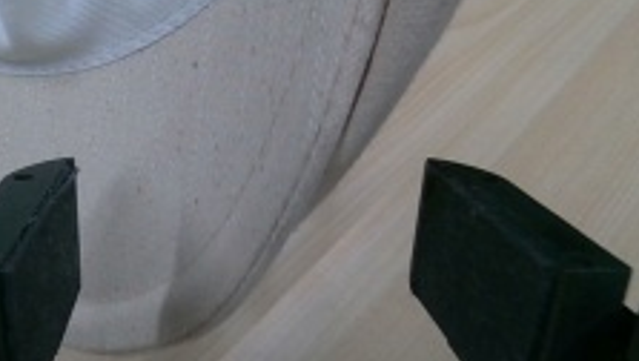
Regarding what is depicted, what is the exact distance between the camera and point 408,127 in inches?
11.74

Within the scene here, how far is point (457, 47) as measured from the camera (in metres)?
0.33

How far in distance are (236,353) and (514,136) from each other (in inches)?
6.23

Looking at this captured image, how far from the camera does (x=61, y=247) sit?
0.08m

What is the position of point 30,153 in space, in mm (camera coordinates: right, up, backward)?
(-84, 8, -170)

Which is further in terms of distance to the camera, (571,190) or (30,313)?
(571,190)

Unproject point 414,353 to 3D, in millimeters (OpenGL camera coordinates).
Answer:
(33, -62, -229)

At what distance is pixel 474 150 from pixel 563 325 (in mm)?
214

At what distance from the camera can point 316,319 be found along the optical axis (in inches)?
9.28

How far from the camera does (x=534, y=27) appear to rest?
34.3 cm

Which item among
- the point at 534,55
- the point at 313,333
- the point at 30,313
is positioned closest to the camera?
the point at 30,313

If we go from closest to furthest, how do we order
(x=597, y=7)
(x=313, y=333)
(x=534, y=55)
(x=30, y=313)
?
1. (x=30, y=313)
2. (x=313, y=333)
3. (x=534, y=55)
4. (x=597, y=7)

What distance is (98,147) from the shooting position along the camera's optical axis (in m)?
0.17

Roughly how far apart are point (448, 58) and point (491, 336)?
25.4 centimetres

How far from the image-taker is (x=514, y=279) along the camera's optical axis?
8.6cm

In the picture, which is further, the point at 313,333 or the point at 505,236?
the point at 313,333

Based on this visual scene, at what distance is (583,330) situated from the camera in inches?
3.22

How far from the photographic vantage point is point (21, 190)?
3.14 inches

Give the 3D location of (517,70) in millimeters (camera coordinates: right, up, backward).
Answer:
(93, 53, -324)

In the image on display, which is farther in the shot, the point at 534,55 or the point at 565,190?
the point at 534,55

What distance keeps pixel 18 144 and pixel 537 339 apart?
5.76 inches

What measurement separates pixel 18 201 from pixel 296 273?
0.18 metres

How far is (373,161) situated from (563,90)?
0.10 m
